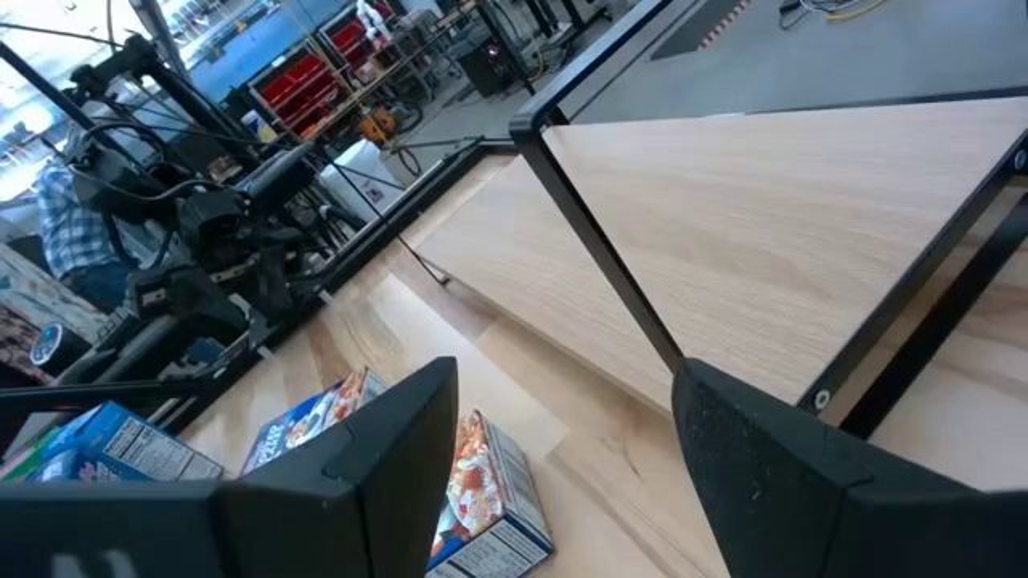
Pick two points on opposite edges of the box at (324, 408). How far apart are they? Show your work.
Physical span ≈ 11.9 cm
Edges: (247, 456), (376, 377)
Apparent span = √((376 − 247)² + (456 − 377)²) = 151 px
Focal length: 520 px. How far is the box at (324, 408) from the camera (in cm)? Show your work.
Distance = focal length × physical span ÷ apparent span = 520 × 11.9 ÷ 151 = 41.0 cm
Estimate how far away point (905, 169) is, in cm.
21.9
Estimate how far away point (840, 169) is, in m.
0.242
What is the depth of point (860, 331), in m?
0.182
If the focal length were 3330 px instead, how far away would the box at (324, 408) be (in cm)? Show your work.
Distance = focal length × physical span ÷ apparent span = 3330 × 11.9 ÷ 151 = 262.4 cm
